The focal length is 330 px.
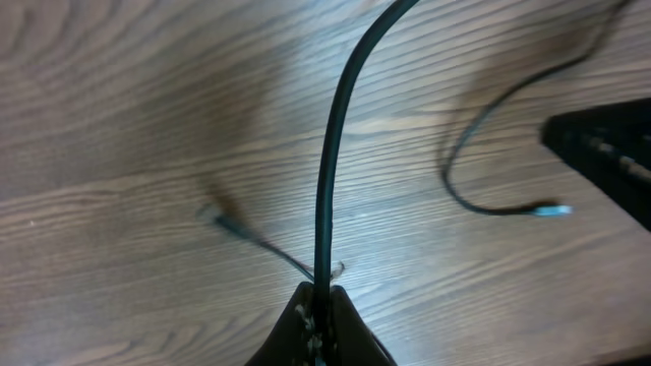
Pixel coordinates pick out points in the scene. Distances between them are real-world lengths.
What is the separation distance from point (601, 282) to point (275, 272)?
0.351 metres

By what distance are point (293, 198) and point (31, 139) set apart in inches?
7.93

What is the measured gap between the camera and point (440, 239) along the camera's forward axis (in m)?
0.314

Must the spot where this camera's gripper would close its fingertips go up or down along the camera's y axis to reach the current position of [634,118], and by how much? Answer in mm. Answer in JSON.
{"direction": "up", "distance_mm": 63}

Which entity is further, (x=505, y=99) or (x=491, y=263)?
(x=491, y=263)

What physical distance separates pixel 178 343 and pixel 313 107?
268mm

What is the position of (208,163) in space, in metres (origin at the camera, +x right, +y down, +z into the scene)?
(-0.095, -0.016, 0.264)

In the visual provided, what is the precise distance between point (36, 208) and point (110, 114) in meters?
0.104

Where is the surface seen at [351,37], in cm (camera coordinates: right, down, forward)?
(1.8, -10.7, 24.1)

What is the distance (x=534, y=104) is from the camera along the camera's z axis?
0.274m

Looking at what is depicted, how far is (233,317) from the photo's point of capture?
1.058 ft

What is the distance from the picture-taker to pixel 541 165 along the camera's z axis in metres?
0.296

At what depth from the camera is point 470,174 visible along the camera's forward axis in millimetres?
292

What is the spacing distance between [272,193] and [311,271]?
0.288 ft

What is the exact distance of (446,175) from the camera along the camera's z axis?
290 mm

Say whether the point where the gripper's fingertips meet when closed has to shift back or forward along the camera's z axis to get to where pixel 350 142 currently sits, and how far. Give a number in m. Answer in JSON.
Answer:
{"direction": "forward", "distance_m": 0.175}

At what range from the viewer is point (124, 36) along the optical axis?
0.226m

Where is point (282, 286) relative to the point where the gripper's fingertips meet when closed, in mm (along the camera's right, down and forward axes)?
(-41, 64, 220)

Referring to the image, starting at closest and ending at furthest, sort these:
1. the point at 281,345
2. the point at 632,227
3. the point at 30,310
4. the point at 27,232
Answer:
the point at 281,345, the point at 27,232, the point at 30,310, the point at 632,227

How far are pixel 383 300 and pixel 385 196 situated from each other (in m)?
0.115

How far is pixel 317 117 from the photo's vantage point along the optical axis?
0.853 ft

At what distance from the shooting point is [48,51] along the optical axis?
225 millimetres

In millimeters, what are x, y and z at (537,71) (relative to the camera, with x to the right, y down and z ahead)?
(170, -90, 264)

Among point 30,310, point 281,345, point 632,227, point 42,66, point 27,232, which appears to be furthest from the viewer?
point 632,227

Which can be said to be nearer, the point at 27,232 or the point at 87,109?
the point at 87,109

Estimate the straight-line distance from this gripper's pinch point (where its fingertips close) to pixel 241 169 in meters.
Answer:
0.192
